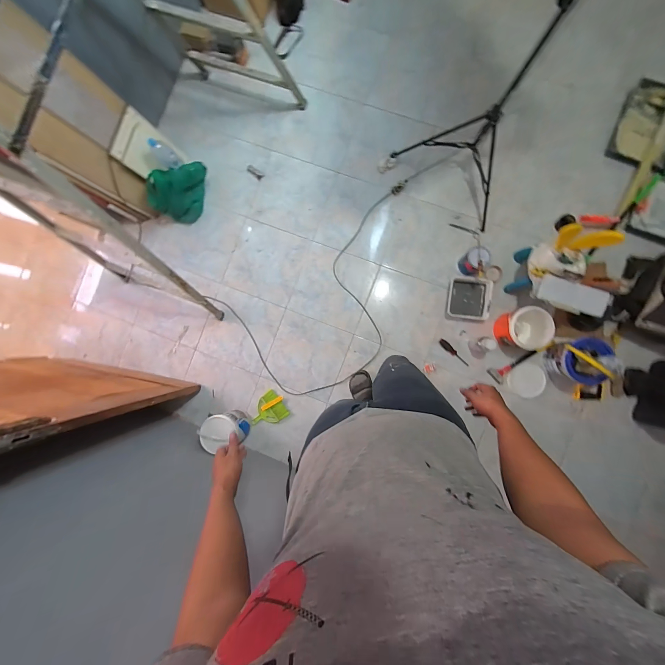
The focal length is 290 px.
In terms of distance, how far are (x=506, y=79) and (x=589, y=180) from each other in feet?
2.173

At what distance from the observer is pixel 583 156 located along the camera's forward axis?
4.817 feet

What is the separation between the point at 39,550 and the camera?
79.2 cm

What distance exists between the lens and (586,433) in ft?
4.693

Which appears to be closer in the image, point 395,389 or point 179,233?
point 395,389

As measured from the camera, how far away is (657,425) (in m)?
1.374

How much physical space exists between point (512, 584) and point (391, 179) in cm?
164.2

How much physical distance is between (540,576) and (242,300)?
1.569 metres

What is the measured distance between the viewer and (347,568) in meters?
0.224

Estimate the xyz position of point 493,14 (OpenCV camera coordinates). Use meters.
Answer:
(0.874, -1.727, 1.563)

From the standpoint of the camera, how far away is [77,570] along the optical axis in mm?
843

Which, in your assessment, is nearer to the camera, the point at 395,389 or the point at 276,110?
the point at 395,389

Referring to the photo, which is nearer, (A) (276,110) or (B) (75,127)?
(B) (75,127)

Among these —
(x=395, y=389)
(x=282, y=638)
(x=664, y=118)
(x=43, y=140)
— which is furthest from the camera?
(x=664, y=118)

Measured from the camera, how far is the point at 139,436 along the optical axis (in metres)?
1.312

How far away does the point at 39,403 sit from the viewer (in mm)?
942

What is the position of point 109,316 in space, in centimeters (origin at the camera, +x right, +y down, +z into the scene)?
(-124.5, -8.8, 161.0)

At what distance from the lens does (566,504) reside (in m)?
0.372

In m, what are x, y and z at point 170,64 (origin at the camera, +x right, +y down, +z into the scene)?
(-0.855, -1.409, 1.517)

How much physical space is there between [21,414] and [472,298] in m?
1.809

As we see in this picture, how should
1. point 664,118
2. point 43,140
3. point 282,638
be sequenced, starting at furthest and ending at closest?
point 664,118
point 43,140
point 282,638

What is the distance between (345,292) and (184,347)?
0.941 meters

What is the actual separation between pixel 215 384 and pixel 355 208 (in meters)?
1.230
